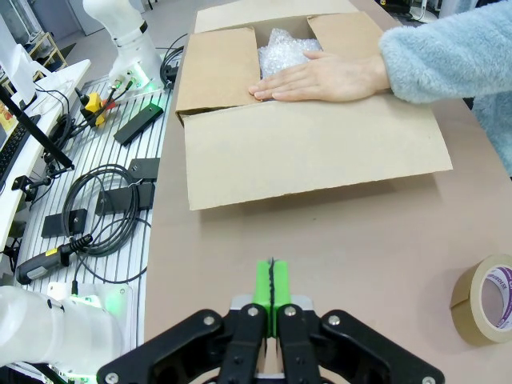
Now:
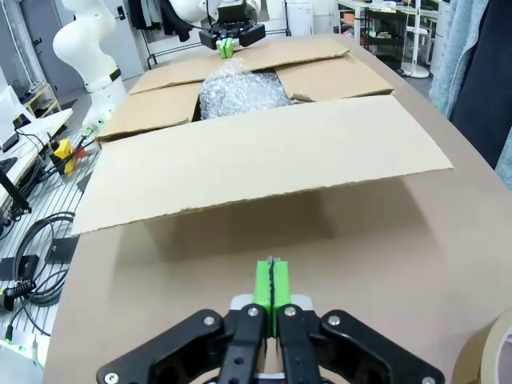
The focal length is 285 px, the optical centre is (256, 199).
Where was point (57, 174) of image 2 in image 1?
[88, 127]
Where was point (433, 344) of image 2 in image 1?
[439, 273]
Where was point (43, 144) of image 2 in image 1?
[67, 98]
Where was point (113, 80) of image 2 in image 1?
[142, 33]
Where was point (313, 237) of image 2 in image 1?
[357, 190]
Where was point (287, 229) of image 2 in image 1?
hidden
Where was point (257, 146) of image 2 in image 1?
[327, 127]
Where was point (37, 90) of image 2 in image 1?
[36, 41]
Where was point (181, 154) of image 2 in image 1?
[267, 130]
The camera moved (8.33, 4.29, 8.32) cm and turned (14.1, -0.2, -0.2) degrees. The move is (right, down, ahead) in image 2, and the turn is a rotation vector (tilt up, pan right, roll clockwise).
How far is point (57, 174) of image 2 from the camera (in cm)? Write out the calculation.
In image 1: (88, 127)
Lens distortion: too large to triangulate
Depth ≈ 74.5 cm
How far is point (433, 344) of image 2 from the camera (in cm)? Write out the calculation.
In image 1: (439, 273)
Lens distortion: too large to triangulate
Depth ≈ 18.9 cm
